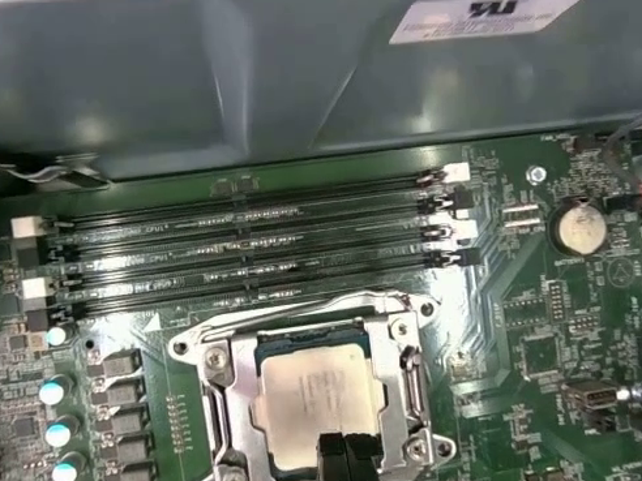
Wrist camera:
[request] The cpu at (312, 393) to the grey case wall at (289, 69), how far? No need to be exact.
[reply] 5 in.
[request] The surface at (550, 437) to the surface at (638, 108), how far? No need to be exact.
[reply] 5 in.
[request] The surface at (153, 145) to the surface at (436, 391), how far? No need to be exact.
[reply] 5 in.
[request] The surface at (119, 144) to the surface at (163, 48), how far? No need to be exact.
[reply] 3 in.
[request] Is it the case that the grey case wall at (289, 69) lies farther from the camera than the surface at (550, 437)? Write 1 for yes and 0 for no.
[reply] 0
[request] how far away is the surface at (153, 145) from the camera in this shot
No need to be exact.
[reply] 6 in.
